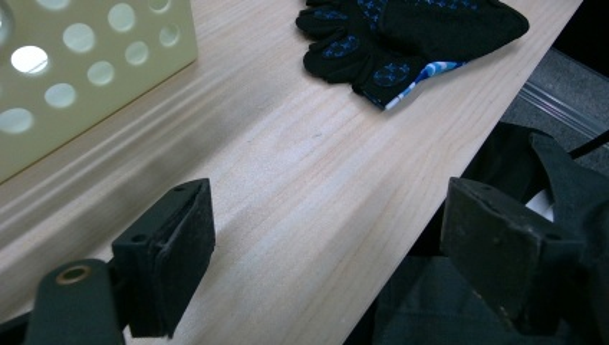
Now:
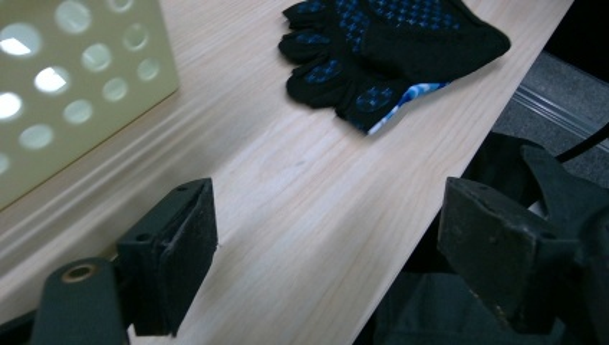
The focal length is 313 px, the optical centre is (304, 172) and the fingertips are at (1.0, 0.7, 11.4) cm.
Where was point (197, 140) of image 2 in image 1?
[215, 109]
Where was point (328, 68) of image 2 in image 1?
[345, 43]
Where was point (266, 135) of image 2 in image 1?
[284, 107]
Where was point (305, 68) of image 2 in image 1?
[322, 43]
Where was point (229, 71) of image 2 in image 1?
[246, 44]
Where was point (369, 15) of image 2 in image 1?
out of view
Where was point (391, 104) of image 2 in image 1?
[408, 80]
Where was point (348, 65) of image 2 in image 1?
[365, 41]
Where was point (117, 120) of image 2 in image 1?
[138, 85]
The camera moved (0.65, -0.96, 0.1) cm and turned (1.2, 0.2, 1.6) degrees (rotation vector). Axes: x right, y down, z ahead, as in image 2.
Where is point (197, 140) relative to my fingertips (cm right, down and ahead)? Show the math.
Match in image 1: (215, 109)
Lens distortion: small
Corrected for the turn = (215, 109) rotated by (-1.2, -0.2, -1.6) degrees = (213, 118)
Shift in y = 118 - 140 = -22 px
Pixels from centre = 118 - 172 = -54 px
Depth = (focal length * move down - pixels from centre * move ahead) / shift = (313 * (-0.96) - (-54) * 0.1) / (-22) = (-300.48 - (-5.4)) / (-22) = -295.08 / (-22) = 13.4 cm
Right of the camera = (x - centre x) * depth / focal length = (197 - 304) * 13.4 / 313 = -4.6 cm
Down from the camera = (y - centre y) * depth / focal length = (140 - 172) * 13.4 / 313 = -1.4 cm
From the fingertips = (right, down, depth) - fingertips = (-4.6, -1.4, 13.4) - (1.0, 0.7, 11.4) = (-5.6, -2.1, 2.0) cm
Between the fingers? no
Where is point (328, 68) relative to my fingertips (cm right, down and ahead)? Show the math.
Match in image 1: (345, 43)
Lens distortion: small
Corrected for the turn = (345, 43) rotated by (-1.2, -0.2, -1.6) degrees = (340, 50)
Shift in y = 50 - 68 = -18 px
Pixels from centre = 50 - 172 = -122 px
Depth = (focal length * move down - pixels from centre * move ahead) / shift = (313 * (-0.96) - (-122) * 0.1) / (-18) = (-300.48 - (-12.2)) / (-18) = -288.28 / (-18) = 16.0 cm
Right of the camera = (x - centre x) * depth / focal length = (328 - 304) * 16.0 / 313 = 1.2 cm
Down from the camera = (y - centre y) * depth / focal length = (68 - 172) * 16.0 / 313 = -5.3 cm
From the fingertips = (right, down, depth) - fingertips = (1.2, -5.3, 16.0) - (1.0, 0.7, 11.4) = (0.2, -6.0, 4.6) cm
Between the fingers? no
